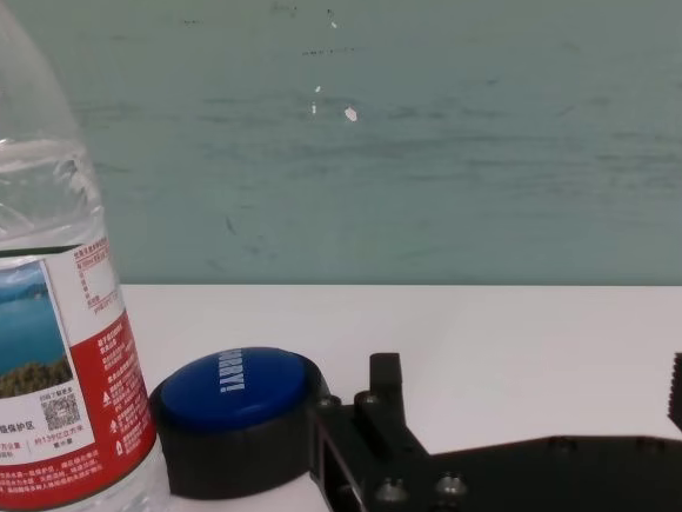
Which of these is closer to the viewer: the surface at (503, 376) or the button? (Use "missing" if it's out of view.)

the button

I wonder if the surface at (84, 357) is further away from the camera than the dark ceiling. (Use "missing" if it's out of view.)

missing

